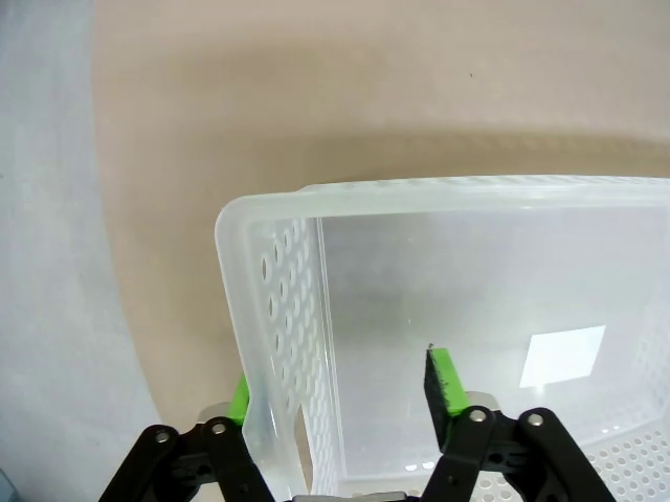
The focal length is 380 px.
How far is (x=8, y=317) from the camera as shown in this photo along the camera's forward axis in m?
0.205

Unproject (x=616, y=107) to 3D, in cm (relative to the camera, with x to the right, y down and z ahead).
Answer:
(13.0, -6.9, 13.1)

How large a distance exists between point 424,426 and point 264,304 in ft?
0.478

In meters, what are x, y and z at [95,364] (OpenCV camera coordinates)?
(-0.157, 0.071, 0.209)

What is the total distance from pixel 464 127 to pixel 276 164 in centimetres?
7.9

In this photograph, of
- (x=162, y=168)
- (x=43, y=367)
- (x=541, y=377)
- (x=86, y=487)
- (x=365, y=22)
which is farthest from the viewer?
(x=86, y=487)

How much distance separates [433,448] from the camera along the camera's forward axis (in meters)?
0.206

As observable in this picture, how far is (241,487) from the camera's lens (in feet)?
0.244

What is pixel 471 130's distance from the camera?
0.470ft

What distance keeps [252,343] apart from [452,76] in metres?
0.124

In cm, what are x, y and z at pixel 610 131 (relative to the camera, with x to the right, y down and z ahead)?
(12.7, -5.8, 13.5)

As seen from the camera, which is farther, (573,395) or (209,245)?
(573,395)

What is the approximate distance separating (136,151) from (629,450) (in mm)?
363

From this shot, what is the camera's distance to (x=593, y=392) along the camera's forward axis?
187mm

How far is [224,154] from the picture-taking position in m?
0.153

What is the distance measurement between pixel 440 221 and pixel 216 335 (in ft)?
0.401

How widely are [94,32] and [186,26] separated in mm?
53

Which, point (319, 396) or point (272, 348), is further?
point (319, 396)

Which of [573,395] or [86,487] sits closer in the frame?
[573,395]

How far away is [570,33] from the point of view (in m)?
0.122

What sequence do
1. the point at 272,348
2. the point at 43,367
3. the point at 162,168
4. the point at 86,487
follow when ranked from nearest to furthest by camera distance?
the point at 272,348
the point at 162,168
the point at 43,367
the point at 86,487

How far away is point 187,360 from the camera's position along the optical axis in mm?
192

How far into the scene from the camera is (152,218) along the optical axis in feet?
0.542
